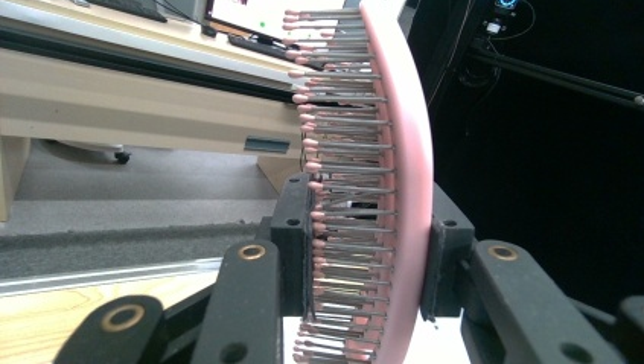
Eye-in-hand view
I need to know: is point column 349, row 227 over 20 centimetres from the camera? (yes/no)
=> No.
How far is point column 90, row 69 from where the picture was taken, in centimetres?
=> ~103.3 centimetres.
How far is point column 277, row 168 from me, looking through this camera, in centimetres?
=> ~189.6 centimetres.
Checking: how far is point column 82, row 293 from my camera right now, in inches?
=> ~13.5 inches.
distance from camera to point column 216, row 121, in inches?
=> ~52.0 inches.
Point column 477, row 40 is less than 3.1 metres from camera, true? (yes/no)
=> Yes.
